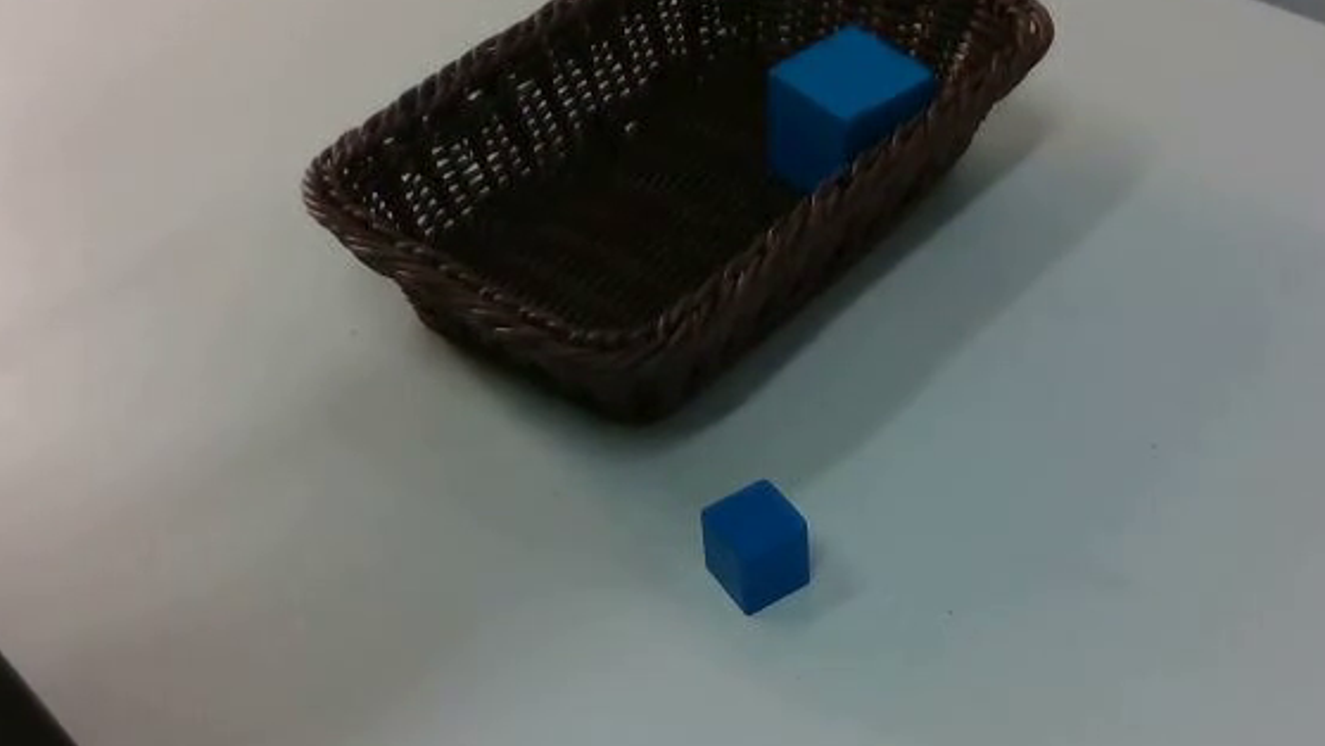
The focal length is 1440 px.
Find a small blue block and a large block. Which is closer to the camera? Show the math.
Small blue block: pixel (756, 547), depth ≈ 48.4 cm
Large block: pixel (846, 100), depth ≈ 59.0 cm
Comparison: 48.4 < 59.0
Answer: small blue block
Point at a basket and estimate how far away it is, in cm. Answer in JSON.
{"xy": [618, 355], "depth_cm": 50.2}
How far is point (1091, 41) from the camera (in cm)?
72.9
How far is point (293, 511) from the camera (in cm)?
55.0
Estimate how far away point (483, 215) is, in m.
0.636
